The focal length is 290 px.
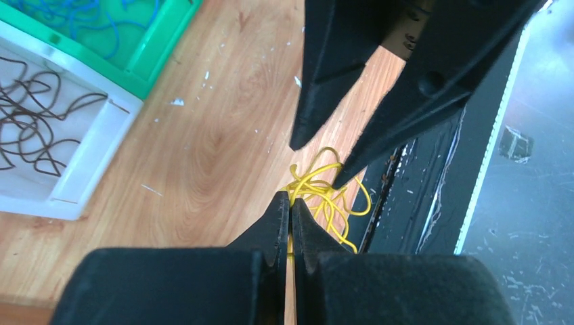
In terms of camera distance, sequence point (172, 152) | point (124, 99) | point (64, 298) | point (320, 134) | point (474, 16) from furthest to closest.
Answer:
1. point (320, 134)
2. point (172, 152)
3. point (124, 99)
4. point (474, 16)
5. point (64, 298)

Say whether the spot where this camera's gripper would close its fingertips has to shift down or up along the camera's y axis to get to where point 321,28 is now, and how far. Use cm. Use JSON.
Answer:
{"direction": "up", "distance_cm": 7.5}

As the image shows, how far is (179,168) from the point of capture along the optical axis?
0.301m

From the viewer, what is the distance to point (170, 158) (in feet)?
0.982

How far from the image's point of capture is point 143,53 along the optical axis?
25.5 centimetres

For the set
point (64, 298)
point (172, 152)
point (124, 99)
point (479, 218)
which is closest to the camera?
point (64, 298)

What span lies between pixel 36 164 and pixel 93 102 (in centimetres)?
7.3

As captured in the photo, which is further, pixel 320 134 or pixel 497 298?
pixel 320 134

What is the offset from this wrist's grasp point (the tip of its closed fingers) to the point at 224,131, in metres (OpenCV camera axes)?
(-0.072, -0.055, 0.165)

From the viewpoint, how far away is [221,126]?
12.34 inches

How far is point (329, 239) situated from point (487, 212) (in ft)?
1.313

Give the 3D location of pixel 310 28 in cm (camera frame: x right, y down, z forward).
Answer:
(0.8, -5.9, 12.5)

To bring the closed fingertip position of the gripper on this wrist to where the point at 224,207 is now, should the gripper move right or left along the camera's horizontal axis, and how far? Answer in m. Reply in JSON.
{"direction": "left", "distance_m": 0.071}

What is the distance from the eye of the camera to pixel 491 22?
0.248 ft

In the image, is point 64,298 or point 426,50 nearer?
point 64,298

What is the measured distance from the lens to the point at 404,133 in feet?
0.490

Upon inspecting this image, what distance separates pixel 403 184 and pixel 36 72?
40.1cm

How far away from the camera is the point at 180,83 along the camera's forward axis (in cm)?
30.5

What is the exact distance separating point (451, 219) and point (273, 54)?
307 millimetres

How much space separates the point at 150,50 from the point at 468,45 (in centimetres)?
25.8

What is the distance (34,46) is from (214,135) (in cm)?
15.6

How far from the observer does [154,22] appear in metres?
0.259

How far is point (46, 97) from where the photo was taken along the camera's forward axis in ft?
0.874

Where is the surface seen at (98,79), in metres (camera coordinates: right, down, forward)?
(-0.154, -0.068, 0.230)

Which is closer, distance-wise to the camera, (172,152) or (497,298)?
(497,298)

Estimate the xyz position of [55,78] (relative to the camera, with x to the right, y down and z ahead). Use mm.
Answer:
(-219, -81, 267)

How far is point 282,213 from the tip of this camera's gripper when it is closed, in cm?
3.5
